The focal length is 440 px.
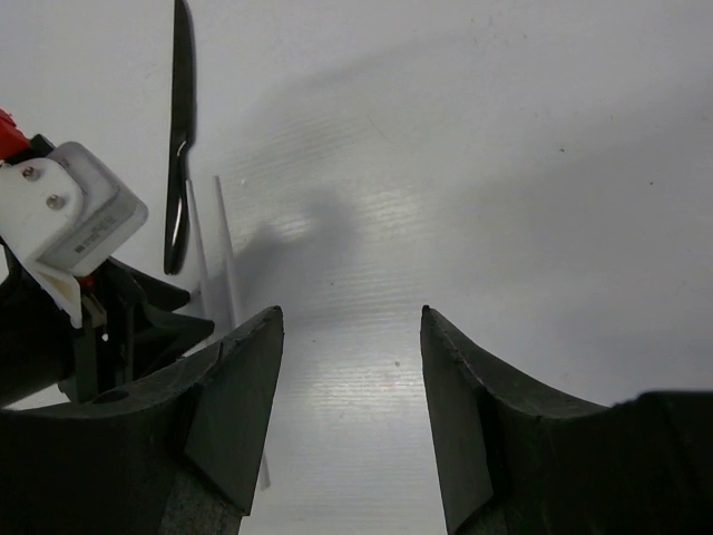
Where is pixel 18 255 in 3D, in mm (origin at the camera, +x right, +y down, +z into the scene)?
(-127, -3, 158)

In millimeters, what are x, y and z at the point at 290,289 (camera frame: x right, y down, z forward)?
(-53, 17, 306)

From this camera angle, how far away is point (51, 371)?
0.679 ft

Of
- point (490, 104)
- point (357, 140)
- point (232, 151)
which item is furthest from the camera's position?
point (232, 151)

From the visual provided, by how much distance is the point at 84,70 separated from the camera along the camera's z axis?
368 mm

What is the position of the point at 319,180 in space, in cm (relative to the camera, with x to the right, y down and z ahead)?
(-3.2, -5.8, 29.7)

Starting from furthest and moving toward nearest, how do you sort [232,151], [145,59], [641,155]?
1. [145,59]
2. [232,151]
3. [641,155]

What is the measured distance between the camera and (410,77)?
275 mm

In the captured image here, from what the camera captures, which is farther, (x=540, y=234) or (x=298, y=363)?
(x=298, y=363)

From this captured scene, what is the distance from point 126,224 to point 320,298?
14.5cm

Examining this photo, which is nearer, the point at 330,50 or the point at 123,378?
the point at 123,378

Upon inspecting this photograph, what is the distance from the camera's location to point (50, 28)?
1.245 feet

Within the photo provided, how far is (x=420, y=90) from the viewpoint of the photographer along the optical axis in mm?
273

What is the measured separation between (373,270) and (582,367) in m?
0.135

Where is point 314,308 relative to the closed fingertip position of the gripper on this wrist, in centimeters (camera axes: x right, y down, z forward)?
(-3.0, 1.1, 15.1)

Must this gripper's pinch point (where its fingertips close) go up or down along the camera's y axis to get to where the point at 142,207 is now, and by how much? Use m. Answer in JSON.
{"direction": "up", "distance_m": 0.042}

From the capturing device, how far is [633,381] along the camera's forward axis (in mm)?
237

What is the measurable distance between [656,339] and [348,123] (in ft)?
0.730

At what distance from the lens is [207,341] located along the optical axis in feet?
1.077

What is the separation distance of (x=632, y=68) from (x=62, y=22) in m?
0.442

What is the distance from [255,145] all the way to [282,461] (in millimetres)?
227

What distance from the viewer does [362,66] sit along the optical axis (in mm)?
285

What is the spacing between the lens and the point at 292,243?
305 mm

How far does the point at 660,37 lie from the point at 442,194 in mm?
139

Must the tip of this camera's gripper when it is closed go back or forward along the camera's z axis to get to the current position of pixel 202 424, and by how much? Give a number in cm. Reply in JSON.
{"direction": "back", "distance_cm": 7.1}

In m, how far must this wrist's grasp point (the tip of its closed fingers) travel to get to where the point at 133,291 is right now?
0.125
